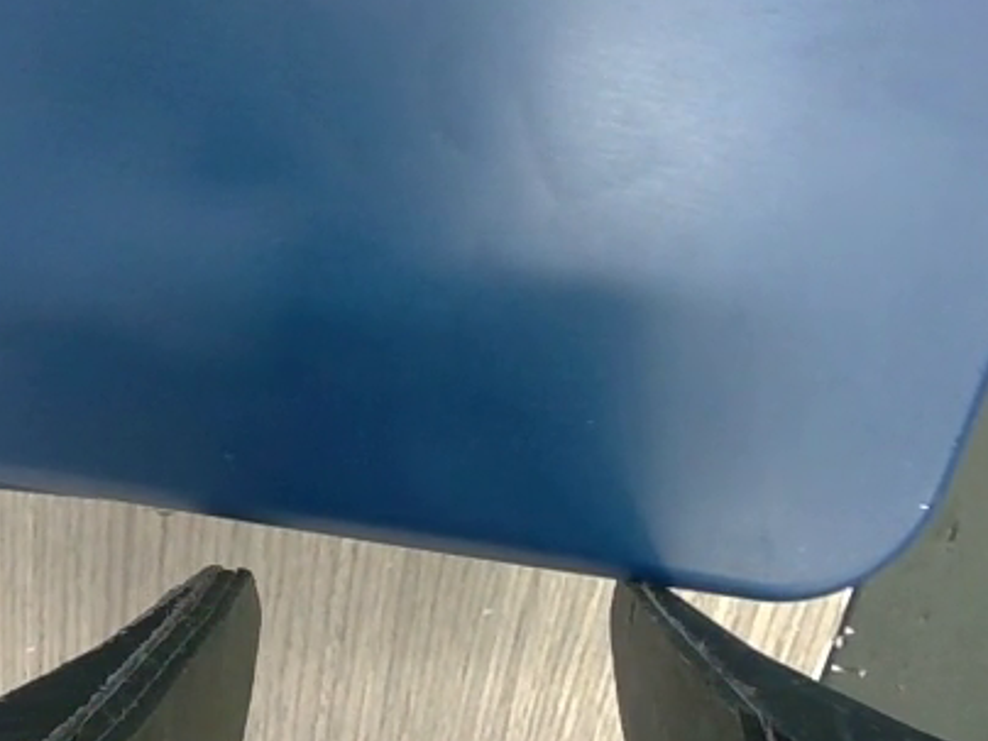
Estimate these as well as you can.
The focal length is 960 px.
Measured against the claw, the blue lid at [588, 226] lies right.
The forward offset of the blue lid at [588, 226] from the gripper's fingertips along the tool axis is 0.017 m.
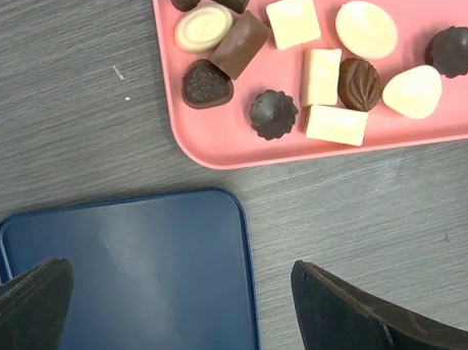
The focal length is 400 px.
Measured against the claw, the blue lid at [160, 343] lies left.
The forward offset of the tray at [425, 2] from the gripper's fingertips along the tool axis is 0.174 m.
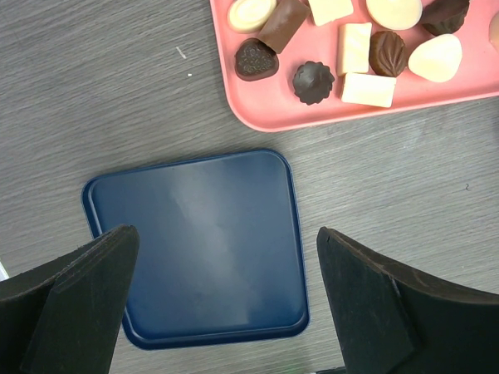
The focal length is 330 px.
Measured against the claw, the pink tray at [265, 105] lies right.
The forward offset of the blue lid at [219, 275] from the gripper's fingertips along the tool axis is 0.056 m.
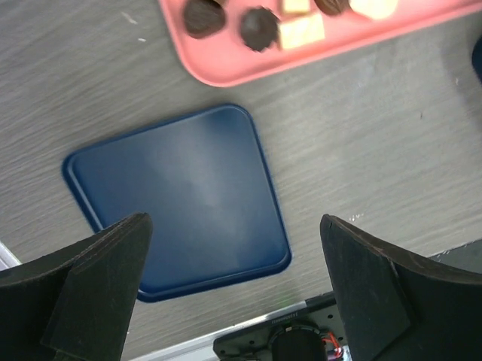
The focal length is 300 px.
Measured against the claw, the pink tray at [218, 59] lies left.
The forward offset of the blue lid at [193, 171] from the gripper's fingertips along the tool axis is 0.107 m.
